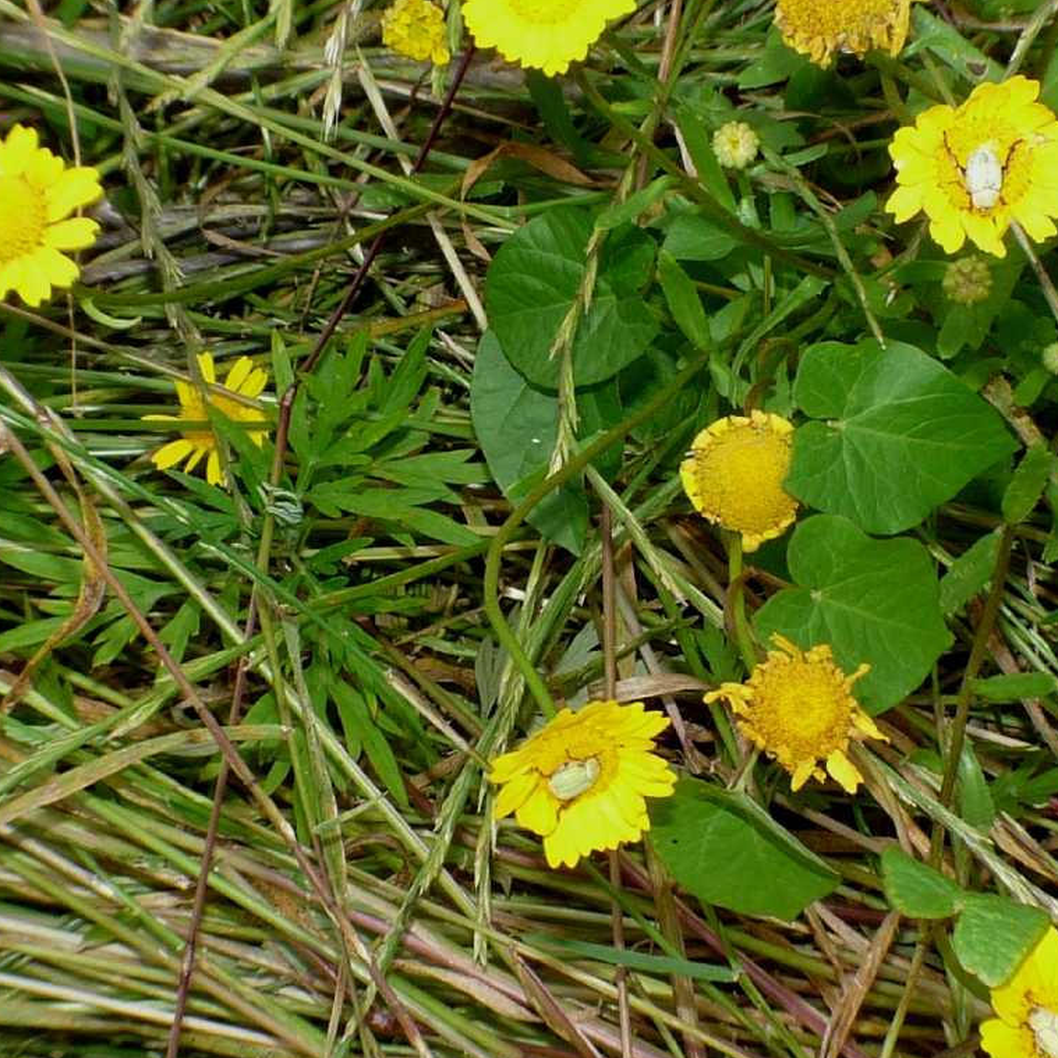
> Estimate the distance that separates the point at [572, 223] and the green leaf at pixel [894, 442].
about 6 cm
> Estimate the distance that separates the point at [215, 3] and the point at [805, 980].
about 18 cm
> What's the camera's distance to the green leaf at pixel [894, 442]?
about 23 cm
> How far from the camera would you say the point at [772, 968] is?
about 26 cm
